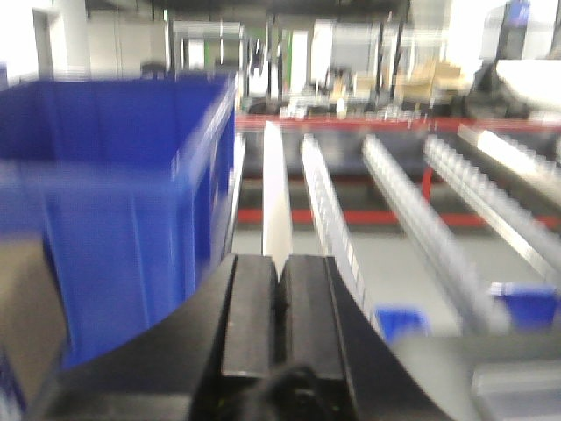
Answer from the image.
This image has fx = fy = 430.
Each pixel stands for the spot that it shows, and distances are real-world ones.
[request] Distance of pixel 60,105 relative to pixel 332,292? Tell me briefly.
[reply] Straight line: 72.5 cm.
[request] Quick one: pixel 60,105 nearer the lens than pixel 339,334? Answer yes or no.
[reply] No
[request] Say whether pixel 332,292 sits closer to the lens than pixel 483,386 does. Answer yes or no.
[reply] Yes
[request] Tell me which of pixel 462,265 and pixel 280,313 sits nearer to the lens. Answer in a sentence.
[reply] Pixel 280,313 is nearer.
